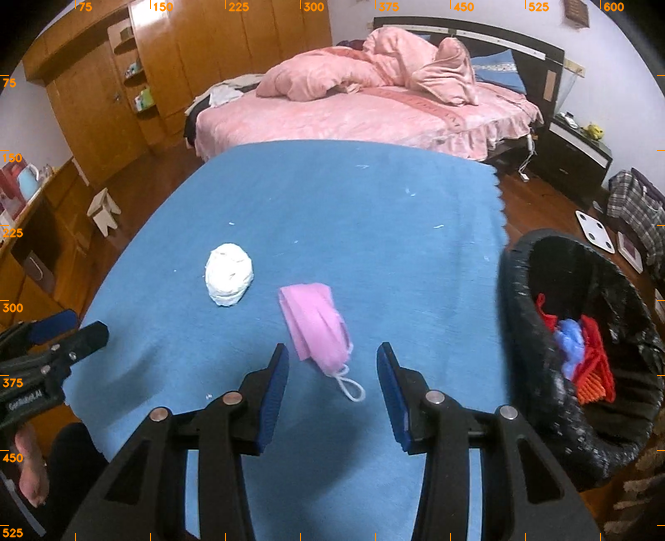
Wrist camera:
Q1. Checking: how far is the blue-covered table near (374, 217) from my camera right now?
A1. 306 millimeters

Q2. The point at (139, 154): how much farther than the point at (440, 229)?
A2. 2057 millimeters

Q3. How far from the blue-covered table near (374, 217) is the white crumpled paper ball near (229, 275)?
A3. 184 millimeters

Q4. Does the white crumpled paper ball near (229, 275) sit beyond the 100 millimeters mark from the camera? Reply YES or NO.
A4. YES

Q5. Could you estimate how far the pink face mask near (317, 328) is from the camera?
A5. 199 millimeters

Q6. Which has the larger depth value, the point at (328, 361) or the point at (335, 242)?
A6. the point at (335, 242)

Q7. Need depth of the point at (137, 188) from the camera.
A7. 1708 millimeters

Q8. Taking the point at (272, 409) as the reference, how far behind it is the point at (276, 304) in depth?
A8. 163 millimeters

